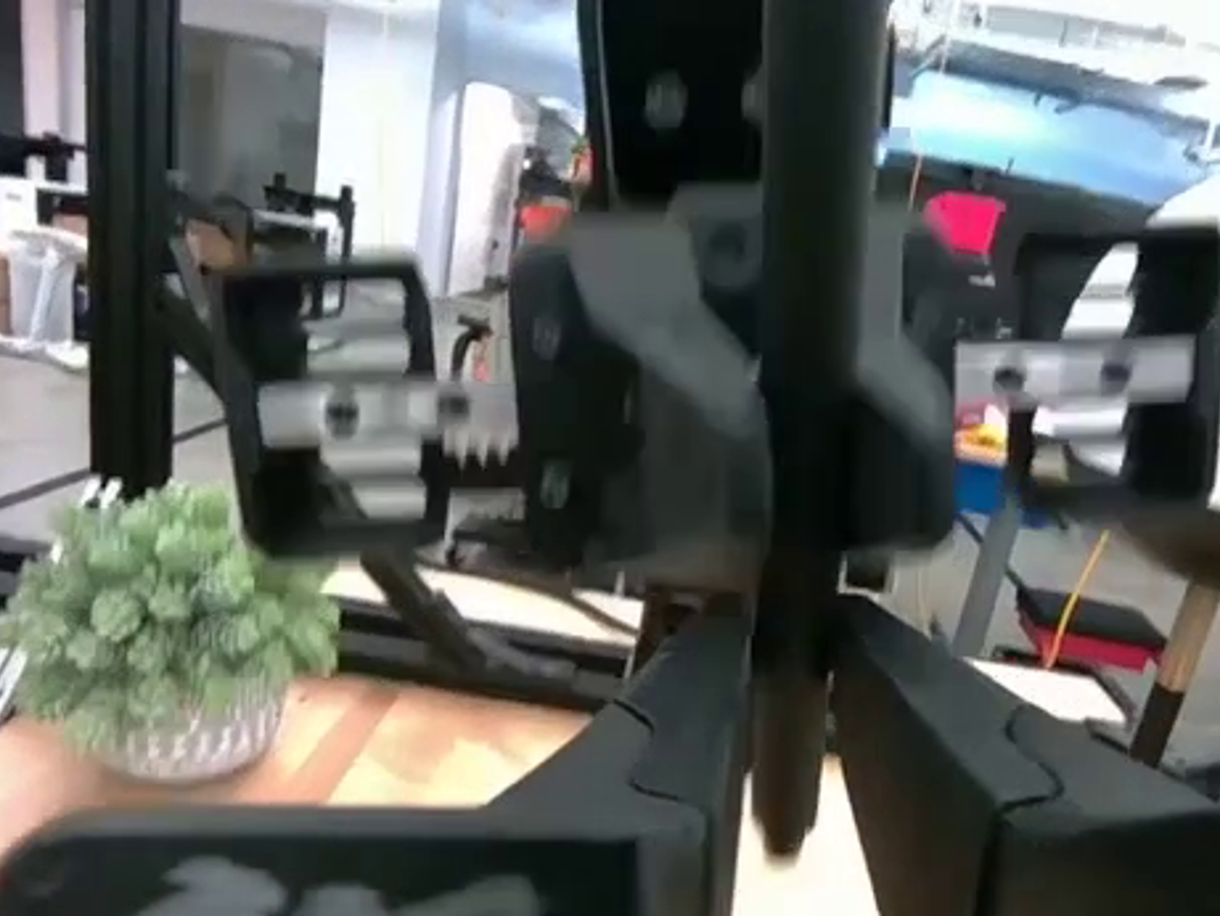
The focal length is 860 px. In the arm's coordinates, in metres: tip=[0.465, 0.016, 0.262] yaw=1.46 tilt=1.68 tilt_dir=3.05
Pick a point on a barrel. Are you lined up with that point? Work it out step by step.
Barrel: pixel (811, 398)
Where the gripper would land, going straight down: (775, 672)
Offset right in the image ≈ -0.004 m
Offset up in the image ≈ -0.009 m, after correcting for the viewing angle (in raw pixels, the point is above the landing spot)
Image right, in the arm's axes = (cos(yaw), sin(yaw)) = (cos(1.46), sin(1.46)) = (0.111, 0.994)
Image up, in the arm's axes = (-sin(yaw), cos(yaw)) = (-0.994, 0.111)
Move = offset right · image right + offset up · image up = -0.004 · (0.111, 0.994) + (-0.009) · (-0.994, 0.111) = (0.009, -0.005) m
New position = tip + move = (0.465, 0.016) + (0.009, -0.005) = (0.474, 0.011) m
Distance to move = √(0.009² + (-0.005)²) = 0.010 m
Lined up (within 0.02 m)? 0.010 < 0.02, so yes
